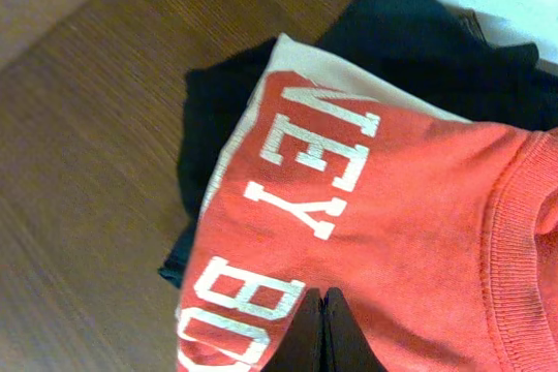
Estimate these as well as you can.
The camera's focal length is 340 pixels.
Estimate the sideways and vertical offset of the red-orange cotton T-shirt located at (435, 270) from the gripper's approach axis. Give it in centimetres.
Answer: 6 centimetres right / 6 centimetres down
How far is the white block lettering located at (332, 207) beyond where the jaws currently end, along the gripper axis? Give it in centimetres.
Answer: 9 centimetres
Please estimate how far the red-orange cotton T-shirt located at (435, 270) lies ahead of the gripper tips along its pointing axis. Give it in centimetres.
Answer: 8 centimetres
